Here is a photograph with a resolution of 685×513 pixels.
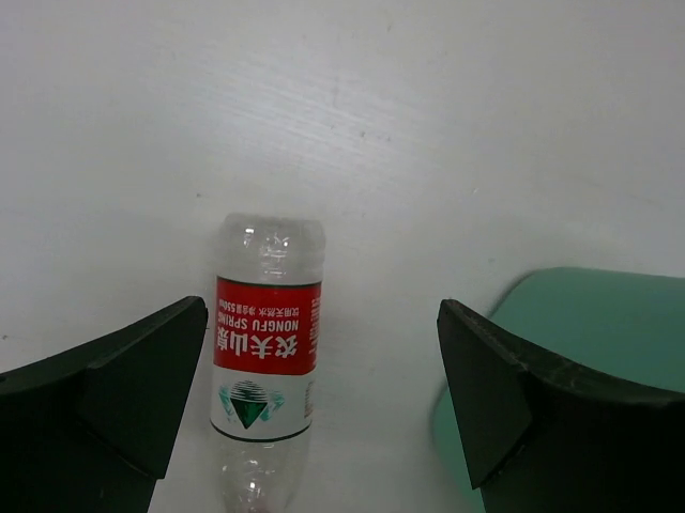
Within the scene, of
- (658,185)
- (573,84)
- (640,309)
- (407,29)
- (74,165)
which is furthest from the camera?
(658,185)

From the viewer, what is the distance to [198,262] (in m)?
0.275

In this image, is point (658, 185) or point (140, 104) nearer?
point (140, 104)

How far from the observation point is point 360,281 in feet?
0.967

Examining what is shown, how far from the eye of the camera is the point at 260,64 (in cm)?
26.6

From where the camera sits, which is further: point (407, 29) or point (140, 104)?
point (407, 29)

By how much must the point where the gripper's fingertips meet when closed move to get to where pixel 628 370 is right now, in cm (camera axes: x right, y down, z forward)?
(13.2, 3.0, 2.9)

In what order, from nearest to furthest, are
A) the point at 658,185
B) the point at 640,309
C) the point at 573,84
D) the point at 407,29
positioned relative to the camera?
the point at 640,309 → the point at 407,29 → the point at 573,84 → the point at 658,185

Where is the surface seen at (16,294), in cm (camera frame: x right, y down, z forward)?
(-19.8, 2.1, 25.9)

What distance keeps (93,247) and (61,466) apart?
0.722 feet

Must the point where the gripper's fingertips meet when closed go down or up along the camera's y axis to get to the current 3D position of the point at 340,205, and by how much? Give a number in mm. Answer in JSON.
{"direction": "up", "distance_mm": 54}

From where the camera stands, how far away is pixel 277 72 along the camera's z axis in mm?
269

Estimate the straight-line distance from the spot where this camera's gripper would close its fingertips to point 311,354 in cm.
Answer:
10.4

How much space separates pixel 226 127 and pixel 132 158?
0.202 ft

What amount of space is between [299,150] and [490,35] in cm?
15.7

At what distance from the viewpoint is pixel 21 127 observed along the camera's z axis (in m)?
0.249

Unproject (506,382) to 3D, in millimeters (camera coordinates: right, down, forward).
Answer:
(37, 26, 90)

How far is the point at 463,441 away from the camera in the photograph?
0.396 ft

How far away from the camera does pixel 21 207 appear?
25.4cm

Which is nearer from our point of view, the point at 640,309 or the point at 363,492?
the point at 640,309

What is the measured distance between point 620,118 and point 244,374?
0.326 m

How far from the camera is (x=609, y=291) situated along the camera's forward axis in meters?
0.231

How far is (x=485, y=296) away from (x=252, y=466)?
0.650 ft

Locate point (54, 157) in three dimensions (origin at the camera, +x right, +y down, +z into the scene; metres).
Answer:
(-0.171, -0.063, 0.253)

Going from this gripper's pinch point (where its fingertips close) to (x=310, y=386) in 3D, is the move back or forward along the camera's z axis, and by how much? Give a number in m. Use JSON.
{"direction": "forward", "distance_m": 0.100}

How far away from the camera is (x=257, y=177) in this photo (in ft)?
0.901

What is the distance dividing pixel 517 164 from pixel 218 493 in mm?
320
